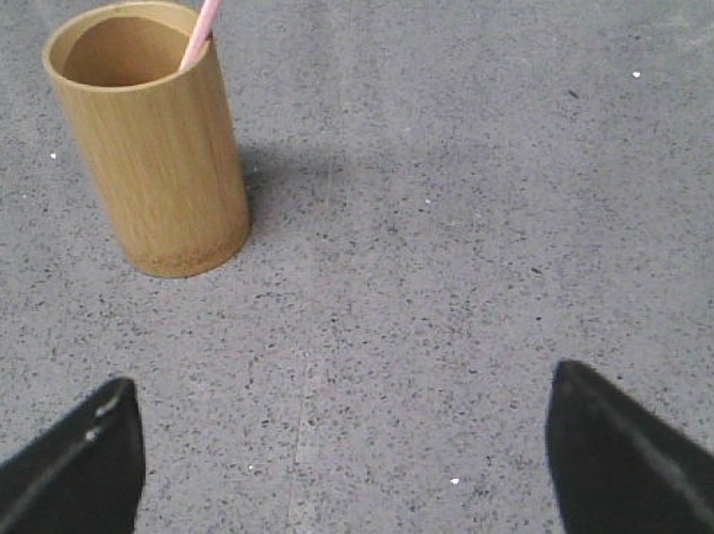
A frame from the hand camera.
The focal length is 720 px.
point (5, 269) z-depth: 413 mm.
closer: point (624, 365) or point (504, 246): Point (624, 365).
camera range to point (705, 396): 349 mm.
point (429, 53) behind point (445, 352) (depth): 185 mm.
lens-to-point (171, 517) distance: 315 mm.
